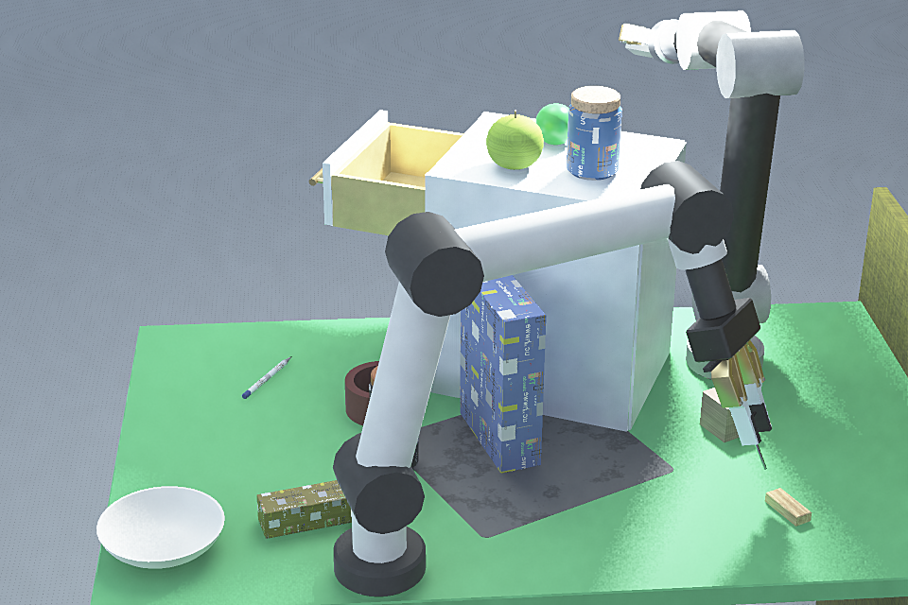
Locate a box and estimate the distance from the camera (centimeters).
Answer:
[504,372], 209.6 centimeters

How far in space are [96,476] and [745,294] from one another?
156.7cm

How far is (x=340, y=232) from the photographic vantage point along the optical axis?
433.1 centimetres

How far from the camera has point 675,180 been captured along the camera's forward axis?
2.00 m

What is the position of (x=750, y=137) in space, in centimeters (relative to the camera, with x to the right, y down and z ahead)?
(39.4, -21.9, 219.3)

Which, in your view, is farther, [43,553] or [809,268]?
[809,268]

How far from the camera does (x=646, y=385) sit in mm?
2317

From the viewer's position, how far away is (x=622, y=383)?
2.23 meters

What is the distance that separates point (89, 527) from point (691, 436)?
1.42 m

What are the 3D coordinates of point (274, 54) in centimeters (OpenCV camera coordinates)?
(-59.8, -82.8, 550.2)

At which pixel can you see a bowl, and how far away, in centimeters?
[161, 527], 205.7 centimeters

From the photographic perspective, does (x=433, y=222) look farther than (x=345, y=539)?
No

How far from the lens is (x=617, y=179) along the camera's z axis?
217.9cm

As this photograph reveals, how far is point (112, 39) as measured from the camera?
562.5 cm

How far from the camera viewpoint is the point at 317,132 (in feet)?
16.13

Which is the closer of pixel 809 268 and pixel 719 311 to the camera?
pixel 719 311

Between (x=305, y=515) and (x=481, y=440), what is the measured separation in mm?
294

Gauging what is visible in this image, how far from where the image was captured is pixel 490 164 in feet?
7.28

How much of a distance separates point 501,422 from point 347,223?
0.37m
